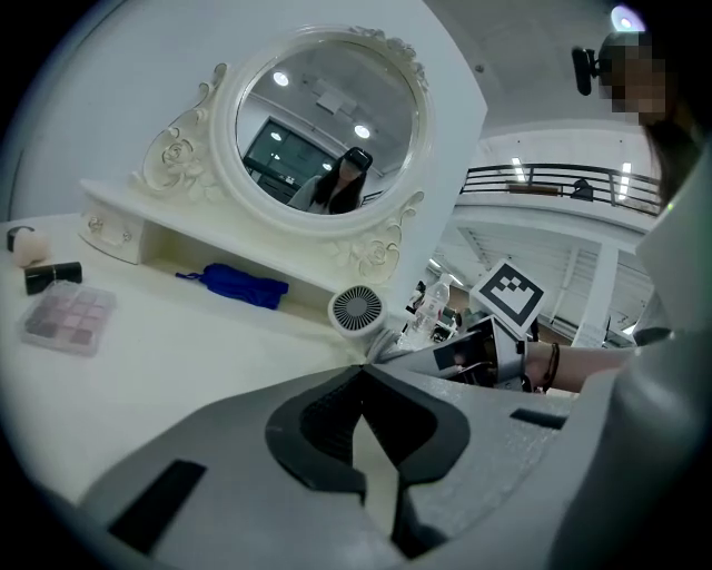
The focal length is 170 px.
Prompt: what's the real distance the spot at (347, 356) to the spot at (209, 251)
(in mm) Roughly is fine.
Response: 319

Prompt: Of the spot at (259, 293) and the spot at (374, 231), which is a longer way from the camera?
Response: spot at (374, 231)

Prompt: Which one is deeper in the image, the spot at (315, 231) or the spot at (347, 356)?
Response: spot at (315, 231)

